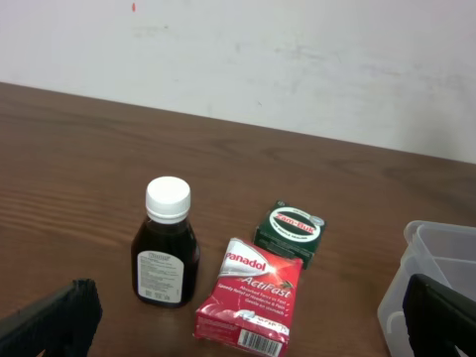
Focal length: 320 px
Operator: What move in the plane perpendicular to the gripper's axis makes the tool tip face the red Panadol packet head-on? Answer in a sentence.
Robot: Adjust 1 mm right and 120 mm down.
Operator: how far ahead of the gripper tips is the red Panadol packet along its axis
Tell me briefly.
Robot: Roughly 98 mm ahead of the tips.
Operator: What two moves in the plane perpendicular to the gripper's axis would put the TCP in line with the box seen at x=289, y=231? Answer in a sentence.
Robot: The gripper should go 46 mm right and 122 mm down.
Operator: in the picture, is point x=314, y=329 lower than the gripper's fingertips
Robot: Yes.
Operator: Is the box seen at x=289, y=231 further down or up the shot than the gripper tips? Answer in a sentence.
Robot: The box seen at x=289, y=231 is further up in the shot.
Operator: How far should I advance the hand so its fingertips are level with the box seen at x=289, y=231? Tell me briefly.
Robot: 204 mm more.
